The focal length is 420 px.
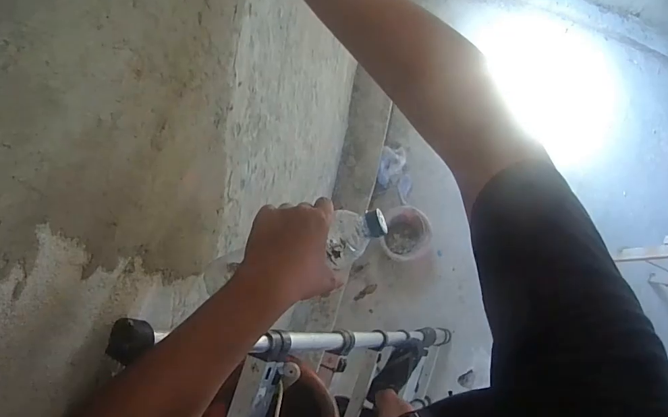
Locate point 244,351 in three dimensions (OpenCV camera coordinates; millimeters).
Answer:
(-73, 127, 348)

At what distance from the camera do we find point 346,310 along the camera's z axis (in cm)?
206.5

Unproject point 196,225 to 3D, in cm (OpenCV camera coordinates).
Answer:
(-17.0, 2.2, 49.8)

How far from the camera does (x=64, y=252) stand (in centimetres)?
24.9

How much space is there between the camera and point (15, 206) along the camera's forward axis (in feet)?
0.618

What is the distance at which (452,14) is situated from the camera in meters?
2.475

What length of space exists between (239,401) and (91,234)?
398 mm

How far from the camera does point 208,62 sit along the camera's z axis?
16.07 inches

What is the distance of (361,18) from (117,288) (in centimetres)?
32.8

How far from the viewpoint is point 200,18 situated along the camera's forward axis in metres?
0.364

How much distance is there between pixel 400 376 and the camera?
123.5cm

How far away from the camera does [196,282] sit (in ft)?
1.804

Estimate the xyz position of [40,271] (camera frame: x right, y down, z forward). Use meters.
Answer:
(-0.191, 0.047, 0.225)

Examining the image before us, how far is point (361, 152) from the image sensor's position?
213.3cm

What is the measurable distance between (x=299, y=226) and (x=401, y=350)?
3.339ft
